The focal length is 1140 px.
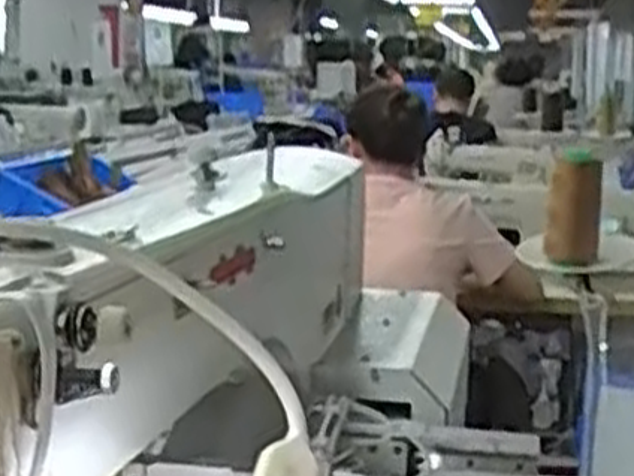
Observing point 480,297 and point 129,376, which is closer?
point 129,376

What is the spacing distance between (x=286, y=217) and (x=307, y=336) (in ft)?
0.427

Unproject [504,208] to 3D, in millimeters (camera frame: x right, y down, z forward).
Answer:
(364, -57, 2204)

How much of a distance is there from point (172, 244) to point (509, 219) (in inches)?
62.96

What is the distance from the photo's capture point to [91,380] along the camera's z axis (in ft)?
1.666

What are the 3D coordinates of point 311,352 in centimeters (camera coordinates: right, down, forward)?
(-0.5, 10.2, 101.8)

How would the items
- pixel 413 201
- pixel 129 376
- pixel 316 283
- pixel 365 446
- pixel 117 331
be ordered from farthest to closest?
1. pixel 413 201
2. pixel 316 283
3. pixel 365 446
4. pixel 129 376
5. pixel 117 331

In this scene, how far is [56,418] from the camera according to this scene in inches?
20.17

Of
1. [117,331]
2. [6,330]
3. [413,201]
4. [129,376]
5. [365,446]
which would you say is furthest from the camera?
[413,201]

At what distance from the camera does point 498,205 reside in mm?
2207

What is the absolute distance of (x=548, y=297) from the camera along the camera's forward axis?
2.219 metres

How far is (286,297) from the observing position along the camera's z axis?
0.943m

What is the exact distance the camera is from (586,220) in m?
1.085

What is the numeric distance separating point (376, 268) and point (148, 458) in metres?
1.460

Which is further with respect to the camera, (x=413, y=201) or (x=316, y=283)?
(x=413, y=201)

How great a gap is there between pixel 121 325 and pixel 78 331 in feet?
0.068

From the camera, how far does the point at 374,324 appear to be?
114.1 cm

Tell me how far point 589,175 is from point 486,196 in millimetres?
1154

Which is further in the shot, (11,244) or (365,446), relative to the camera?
(365,446)

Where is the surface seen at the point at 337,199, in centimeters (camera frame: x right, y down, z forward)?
(1.8, -3.4, 103.5)

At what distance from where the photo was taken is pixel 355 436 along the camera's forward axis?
2.868ft

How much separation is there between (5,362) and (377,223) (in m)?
1.551

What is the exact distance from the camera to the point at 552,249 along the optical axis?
106.6cm
